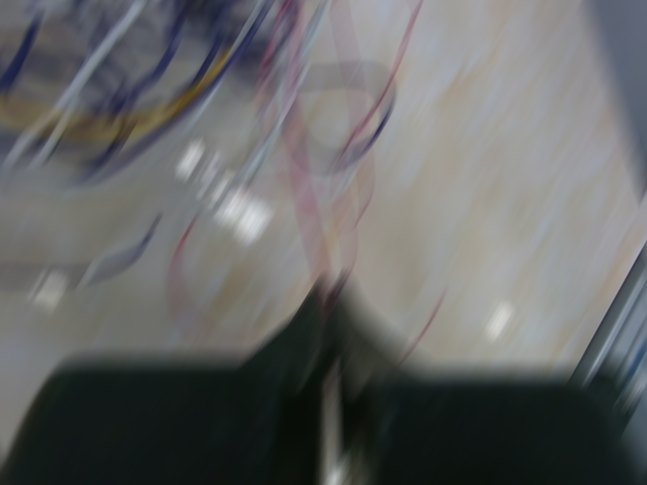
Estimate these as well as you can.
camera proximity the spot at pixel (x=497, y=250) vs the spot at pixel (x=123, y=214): the spot at pixel (x=123, y=214)
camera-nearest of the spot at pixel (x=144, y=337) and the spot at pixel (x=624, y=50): the spot at pixel (x=144, y=337)
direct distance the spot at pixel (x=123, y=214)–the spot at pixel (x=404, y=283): 14 centimeters
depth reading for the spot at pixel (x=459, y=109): 23 centimeters
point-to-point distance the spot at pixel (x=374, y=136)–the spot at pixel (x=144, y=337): 14 centimeters
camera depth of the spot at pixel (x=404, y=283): 22 centimeters
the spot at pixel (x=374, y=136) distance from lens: 20 centimeters
